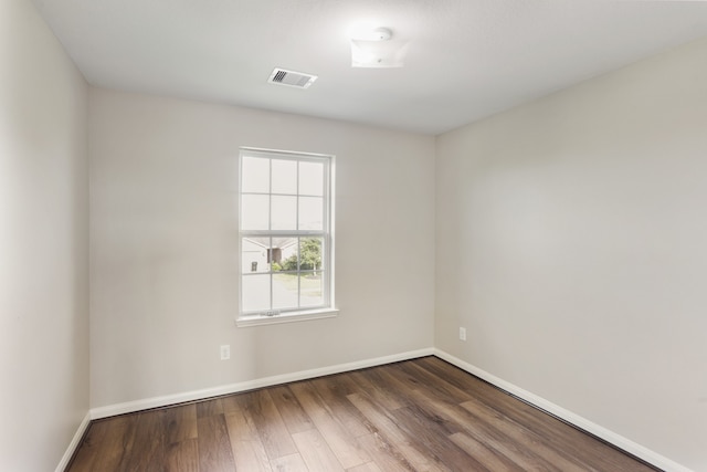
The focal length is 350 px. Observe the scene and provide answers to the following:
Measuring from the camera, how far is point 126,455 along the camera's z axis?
2107mm

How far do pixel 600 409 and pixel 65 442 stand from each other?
3.34m

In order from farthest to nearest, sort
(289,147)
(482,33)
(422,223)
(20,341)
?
(422,223) > (289,147) > (482,33) > (20,341)

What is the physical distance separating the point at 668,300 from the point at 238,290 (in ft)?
9.72

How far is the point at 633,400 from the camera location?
216cm

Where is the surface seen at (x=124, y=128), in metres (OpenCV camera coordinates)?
(-1.71, -0.80, 2.58)

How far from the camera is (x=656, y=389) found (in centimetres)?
206

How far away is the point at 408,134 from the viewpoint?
3.72 meters

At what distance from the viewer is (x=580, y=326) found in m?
2.45

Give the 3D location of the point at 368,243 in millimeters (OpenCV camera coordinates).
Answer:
(152, 79, 3527)

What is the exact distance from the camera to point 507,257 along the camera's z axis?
302cm

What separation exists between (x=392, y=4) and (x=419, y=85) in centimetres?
96

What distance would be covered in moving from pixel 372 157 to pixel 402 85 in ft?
3.47

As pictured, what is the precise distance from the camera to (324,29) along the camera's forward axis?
1823 mm

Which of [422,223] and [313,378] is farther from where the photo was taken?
[422,223]

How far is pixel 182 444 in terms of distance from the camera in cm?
222

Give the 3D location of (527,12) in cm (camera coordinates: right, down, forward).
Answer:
(84, -107, 167)

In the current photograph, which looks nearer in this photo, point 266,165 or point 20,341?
point 20,341

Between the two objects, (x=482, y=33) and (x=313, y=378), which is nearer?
(x=482, y=33)

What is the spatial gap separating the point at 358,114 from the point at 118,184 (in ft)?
6.60

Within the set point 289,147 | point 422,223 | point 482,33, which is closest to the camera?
point 482,33

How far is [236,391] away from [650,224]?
3208 millimetres

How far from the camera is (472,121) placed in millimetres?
3330
